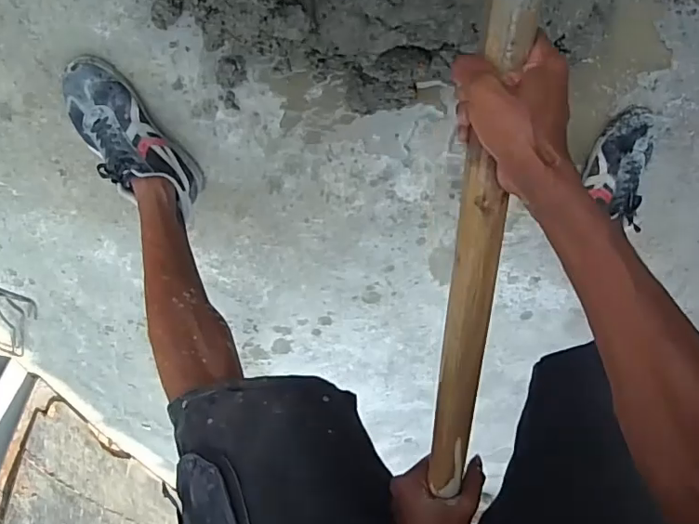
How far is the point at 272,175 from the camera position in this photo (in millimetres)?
843

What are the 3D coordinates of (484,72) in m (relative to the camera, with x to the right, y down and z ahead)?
(0.087, -0.123, 0.351)

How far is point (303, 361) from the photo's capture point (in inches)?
45.87

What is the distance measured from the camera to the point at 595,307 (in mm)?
334

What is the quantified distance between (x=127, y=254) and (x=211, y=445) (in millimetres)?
515

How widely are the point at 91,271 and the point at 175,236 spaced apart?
1.075 ft

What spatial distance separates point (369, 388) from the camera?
1.28 meters

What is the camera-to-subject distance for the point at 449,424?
0.49 metres

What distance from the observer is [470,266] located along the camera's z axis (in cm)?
42.8

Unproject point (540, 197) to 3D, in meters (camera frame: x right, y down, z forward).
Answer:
(0.121, -0.041, 0.348)

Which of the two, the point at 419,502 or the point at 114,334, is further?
the point at 114,334

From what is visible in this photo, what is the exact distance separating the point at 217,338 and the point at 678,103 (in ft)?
2.56

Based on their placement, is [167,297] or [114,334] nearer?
[167,297]

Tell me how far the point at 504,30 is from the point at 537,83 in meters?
0.04

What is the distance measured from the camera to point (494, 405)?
1.37 m

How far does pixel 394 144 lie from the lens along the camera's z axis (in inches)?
32.49

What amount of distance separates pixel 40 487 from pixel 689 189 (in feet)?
4.84

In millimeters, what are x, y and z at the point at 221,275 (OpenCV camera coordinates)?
(-222, 24, 977)

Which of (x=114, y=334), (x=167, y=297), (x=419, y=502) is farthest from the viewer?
(x=114, y=334)

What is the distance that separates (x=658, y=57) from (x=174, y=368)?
789 mm

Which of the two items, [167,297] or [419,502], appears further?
[167,297]

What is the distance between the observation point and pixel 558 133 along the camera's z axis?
1.134 feet

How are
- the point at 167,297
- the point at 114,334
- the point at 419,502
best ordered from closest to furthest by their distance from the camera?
1. the point at 419,502
2. the point at 167,297
3. the point at 114,334
